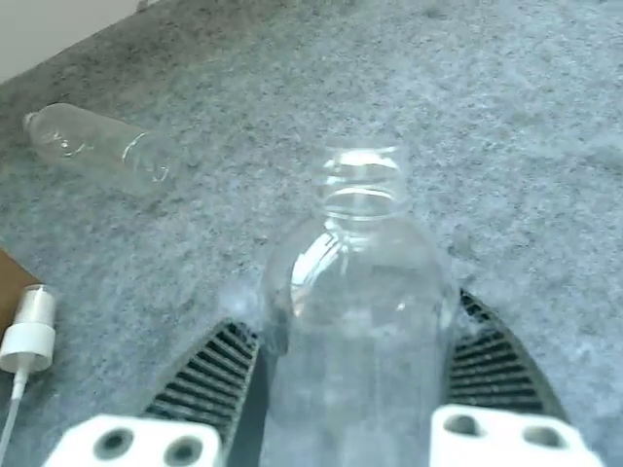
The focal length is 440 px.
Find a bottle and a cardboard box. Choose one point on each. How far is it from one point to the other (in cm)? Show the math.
Bottle: at (122, 156), depth ≈ 25.9 cm
Cardboard box: at (16, 277), depth ≈ 23.5 cm
Difference across the image ≈ 8.3 cm
Depth difference = 25.9 − 23.5 = 2.4 cm
Distance = √(difference across the image² + depth difference²) = √(8.3² + 2.4²) = 8.6 cm
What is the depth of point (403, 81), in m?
0.311
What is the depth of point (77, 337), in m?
0.228
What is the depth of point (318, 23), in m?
0.364
